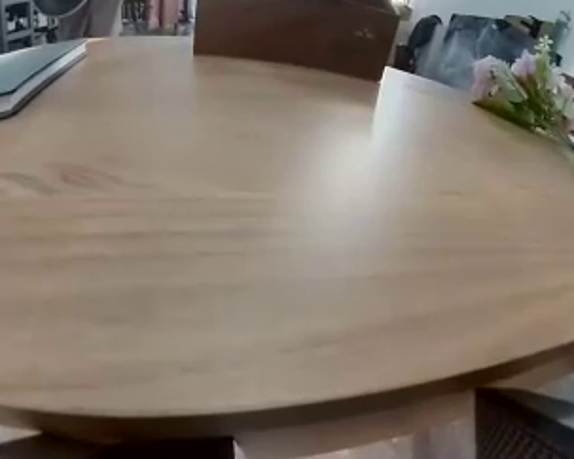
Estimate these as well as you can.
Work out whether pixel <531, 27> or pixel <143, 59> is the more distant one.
pixel <531, 27>

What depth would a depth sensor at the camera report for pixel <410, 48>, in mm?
2213

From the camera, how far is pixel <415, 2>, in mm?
2513

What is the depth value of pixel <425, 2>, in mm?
2337

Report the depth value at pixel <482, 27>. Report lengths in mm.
1077

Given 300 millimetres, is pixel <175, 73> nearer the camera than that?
yes

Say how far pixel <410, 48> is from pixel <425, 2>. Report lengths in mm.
790

